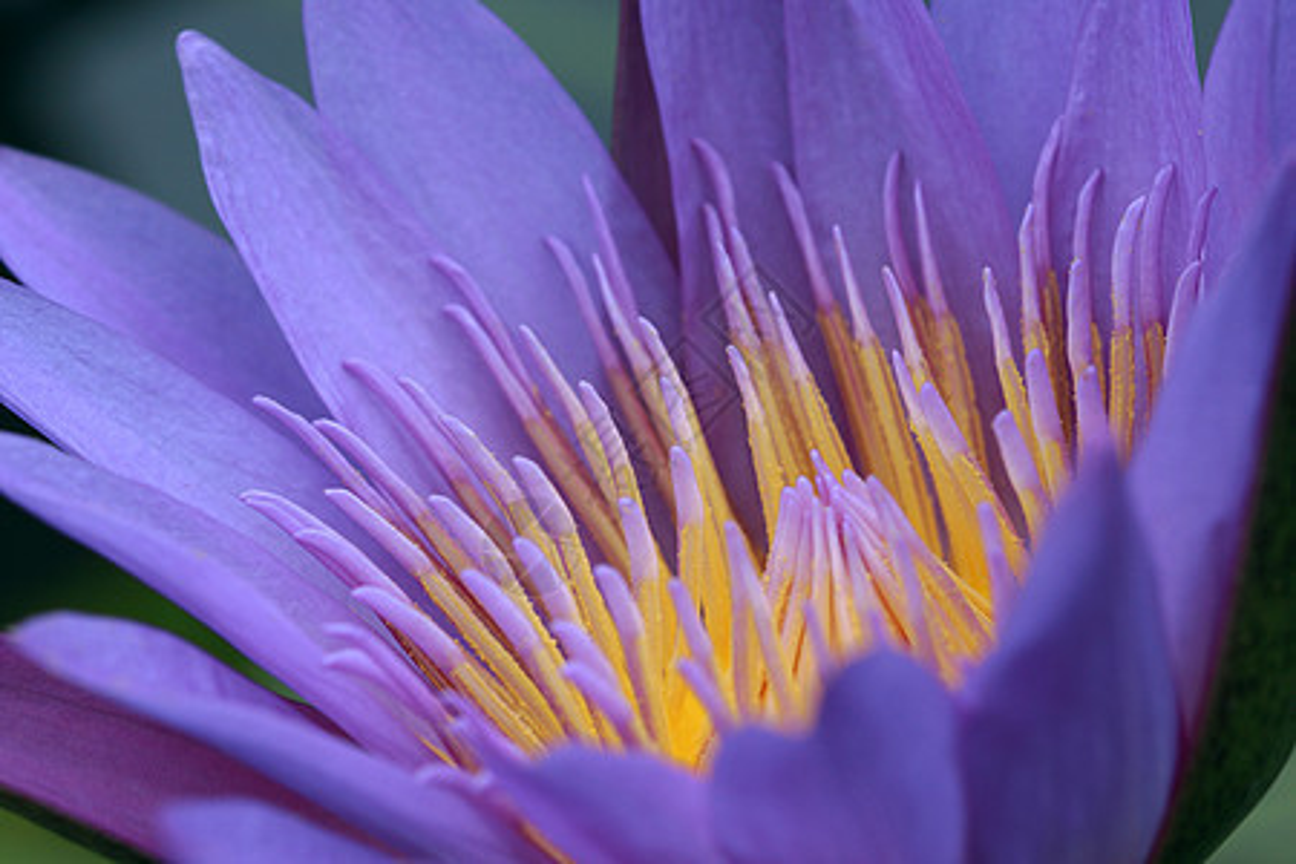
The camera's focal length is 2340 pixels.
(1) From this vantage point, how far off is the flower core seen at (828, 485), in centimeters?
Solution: About 12.1 centimeters
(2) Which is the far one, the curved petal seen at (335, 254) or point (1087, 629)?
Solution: The curved petal seen at (335, 254)
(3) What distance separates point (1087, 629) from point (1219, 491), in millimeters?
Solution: About 9 millimeters
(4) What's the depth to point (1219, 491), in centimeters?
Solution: About 8.6 centimeters
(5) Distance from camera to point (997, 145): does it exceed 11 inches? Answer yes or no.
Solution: No
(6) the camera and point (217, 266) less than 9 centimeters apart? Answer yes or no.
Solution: No
